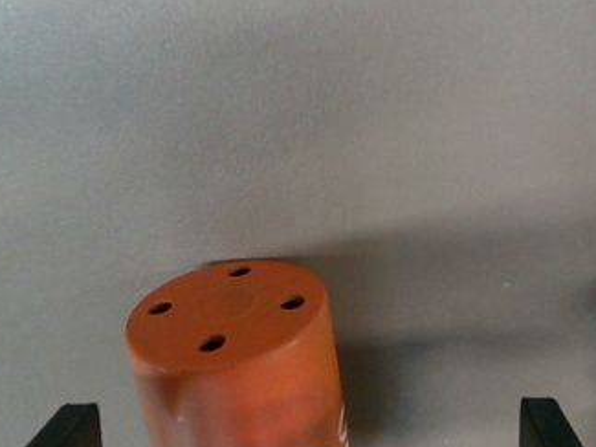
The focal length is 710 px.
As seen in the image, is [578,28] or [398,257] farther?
[398,257]

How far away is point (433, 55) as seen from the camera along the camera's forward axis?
14.9 cm

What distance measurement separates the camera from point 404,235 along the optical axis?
0.557ft

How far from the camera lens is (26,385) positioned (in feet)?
0.691

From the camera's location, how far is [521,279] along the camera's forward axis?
0.169m

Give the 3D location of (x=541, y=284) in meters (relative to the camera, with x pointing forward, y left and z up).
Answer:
(0.169, -0.059, -0.015)

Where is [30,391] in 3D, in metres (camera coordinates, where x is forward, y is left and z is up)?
(0.211, 0.074, -0.046)

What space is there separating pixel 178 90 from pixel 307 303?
5.6 cm

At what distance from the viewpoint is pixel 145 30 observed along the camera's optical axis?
0.159 meters

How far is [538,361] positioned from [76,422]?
0.108 meters

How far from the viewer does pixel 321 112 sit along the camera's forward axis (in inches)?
6.29

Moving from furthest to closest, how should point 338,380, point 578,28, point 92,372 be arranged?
point 92,372, point 338,380, point 578,28

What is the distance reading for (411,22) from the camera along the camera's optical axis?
14.7cm

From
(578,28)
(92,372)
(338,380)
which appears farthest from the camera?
(92,372)

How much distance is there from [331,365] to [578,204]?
6.7 centimetres

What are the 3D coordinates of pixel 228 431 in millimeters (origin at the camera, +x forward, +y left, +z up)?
(154, 14, -43)

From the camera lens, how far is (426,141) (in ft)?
0.519

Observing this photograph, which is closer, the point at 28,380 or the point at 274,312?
the point at 274,312

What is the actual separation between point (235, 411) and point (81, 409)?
0.032 meters

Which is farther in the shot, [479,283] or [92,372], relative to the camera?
[92,372]

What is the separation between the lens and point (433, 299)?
176 millimetres

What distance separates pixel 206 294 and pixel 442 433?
7.5cm

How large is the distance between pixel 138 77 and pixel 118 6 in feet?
0.054
